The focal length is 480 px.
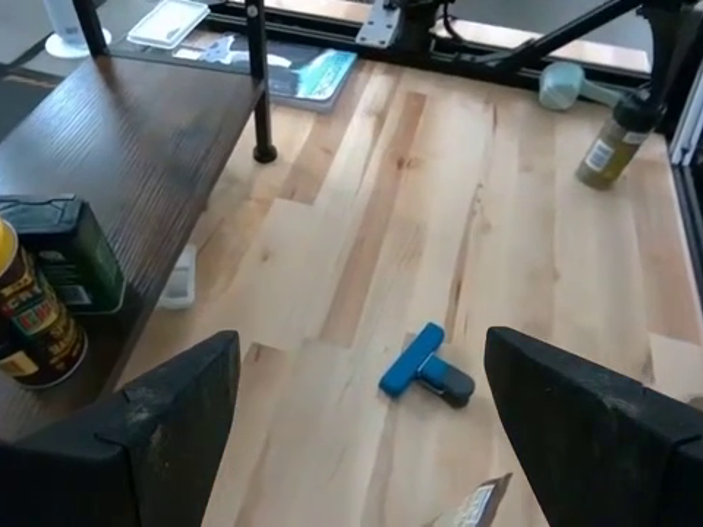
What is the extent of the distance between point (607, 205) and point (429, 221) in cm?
21.5

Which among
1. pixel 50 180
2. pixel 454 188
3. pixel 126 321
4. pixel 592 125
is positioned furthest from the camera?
pixel 592 125

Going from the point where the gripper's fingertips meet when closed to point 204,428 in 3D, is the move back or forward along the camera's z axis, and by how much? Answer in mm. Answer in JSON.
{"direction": "back", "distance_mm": 28}

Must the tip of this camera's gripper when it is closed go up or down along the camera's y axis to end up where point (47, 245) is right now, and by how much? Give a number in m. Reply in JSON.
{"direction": "up", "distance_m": 0.030}

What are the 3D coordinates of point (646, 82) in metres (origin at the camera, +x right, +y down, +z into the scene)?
(0.425, -0.262, 0.719)

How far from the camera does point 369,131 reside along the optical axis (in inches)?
24.92

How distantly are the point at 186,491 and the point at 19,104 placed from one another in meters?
2.317

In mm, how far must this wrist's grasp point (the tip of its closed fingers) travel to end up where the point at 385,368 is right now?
324

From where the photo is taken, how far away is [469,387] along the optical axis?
15.38 inches

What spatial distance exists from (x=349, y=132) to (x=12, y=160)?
1.266 ft

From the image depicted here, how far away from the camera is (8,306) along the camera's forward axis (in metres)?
0.219

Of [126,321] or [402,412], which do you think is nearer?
[126,321]

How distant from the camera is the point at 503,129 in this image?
2.149 feet

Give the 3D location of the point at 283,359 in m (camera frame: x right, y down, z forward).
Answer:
(-0.061, 0.086, 0.420)

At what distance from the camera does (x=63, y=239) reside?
0.810 ft

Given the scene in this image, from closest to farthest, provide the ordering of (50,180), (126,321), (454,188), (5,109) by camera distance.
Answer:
(126,321), (50,180), (454,188), (5,109)

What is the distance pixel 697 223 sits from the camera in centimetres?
56.8

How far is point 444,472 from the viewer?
37.4cm

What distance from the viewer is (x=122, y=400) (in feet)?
0.224

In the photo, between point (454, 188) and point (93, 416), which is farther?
point (454, 188)

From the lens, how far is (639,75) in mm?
725

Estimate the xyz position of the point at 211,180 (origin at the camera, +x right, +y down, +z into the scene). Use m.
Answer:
(-0.119, -0.070, 0.393)

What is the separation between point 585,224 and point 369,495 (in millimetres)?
385

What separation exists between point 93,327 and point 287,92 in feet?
1.528

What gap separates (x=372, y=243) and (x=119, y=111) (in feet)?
0.933

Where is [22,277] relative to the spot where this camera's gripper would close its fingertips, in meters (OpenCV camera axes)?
(-0.164, -0.013, 0.112)

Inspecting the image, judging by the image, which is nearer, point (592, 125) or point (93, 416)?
point (93, 416)
